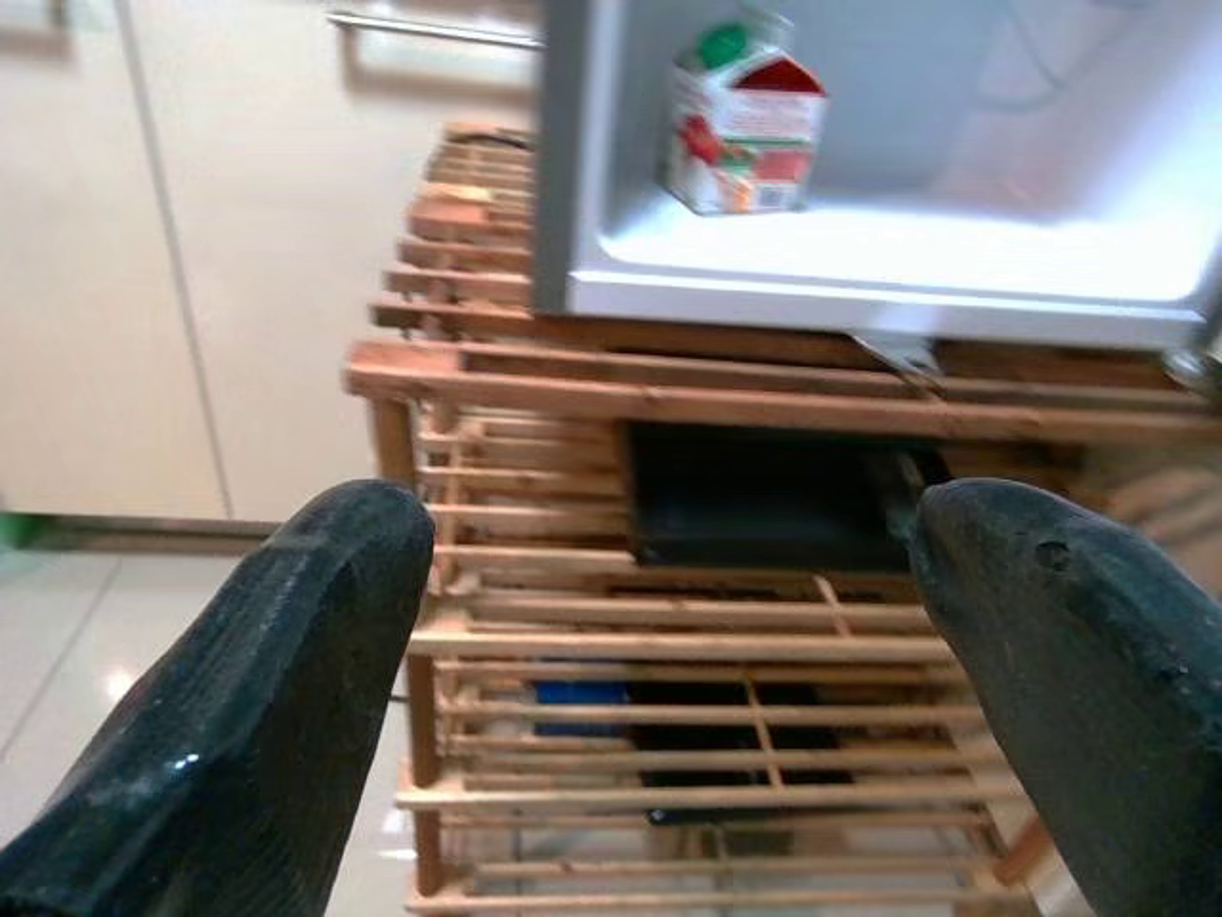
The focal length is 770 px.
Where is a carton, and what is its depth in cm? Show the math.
Position in the image: (745, 113)
Opposite edges: (670, 109), (823, 119)
Apparent size = √((823 − 670)² + (119 − 109)²) = 153 px
Actual size ≈ 9.1 cm
Distance from the camera = focal length × actual size / apparent size = 770 × 9.1 / 153 = 45.8 cm
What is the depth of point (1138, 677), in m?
0.062
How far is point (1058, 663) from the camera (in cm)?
7.4
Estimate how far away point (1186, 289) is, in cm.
44.4
